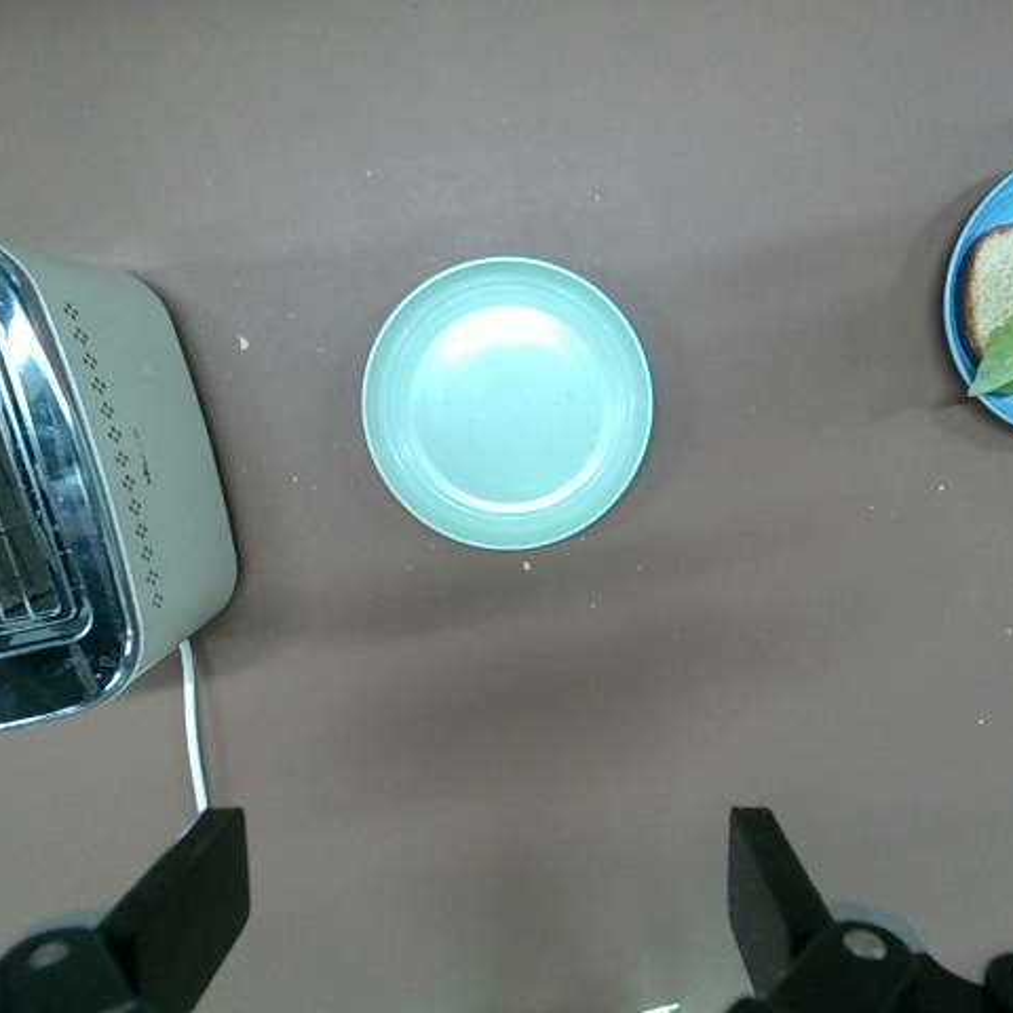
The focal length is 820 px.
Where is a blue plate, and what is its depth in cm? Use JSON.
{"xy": [505, 385], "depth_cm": 57.3}
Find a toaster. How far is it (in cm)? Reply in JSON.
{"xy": [26, 374], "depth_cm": 39.1}
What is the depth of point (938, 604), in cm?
62.2
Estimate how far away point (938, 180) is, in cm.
56.9
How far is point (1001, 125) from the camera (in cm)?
56.4
